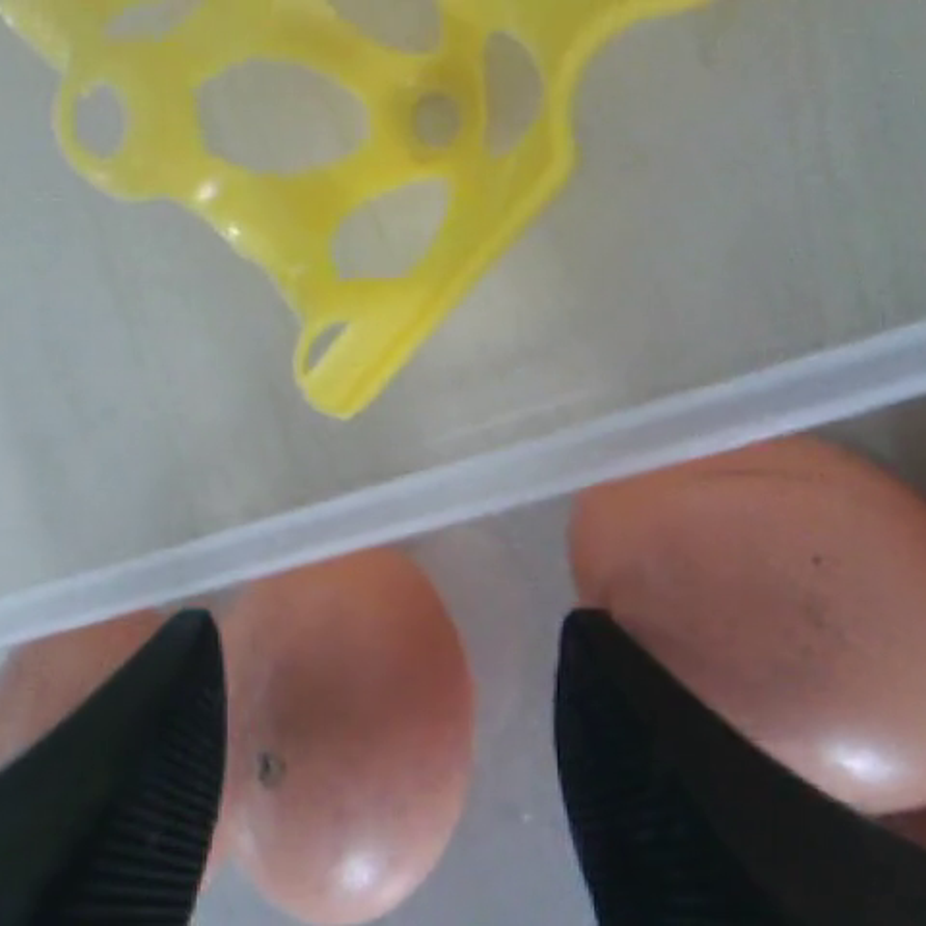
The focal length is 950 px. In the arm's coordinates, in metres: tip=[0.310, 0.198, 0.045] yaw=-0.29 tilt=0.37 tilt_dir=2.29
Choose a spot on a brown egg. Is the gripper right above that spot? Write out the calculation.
Brown egg: pixel (818, 606)
Where the gripper would land: (424, 634)
Offset right in the image ≈ 0.049 m
Offset up in the image ≈ 0.015 m
Image right, in the arm's axes = (cos(yaw), sin(yaw)) = (cos(-0.29), sin(-0.29)) = (0.958, -0.286)
Image up, in the arm's axes = (-sin(yaw), cos(yaw)) = (0.286, 0.958)
Move = offset right * image right + offset up * image up = 0.049 * (0.958, -0.286) + 0.015 * (0.286, 0.958) = (0.051, 0.000) m
New position = tip + move = (0.310, 0.198) + (0.051, 0.000) = (0.361, 0.198) m
Length of the move = sqrt(0.051^2 + 0.000^2) = 0.051 m
Lined up (within 0.02 m)? 0.051 >= 0.02, so no
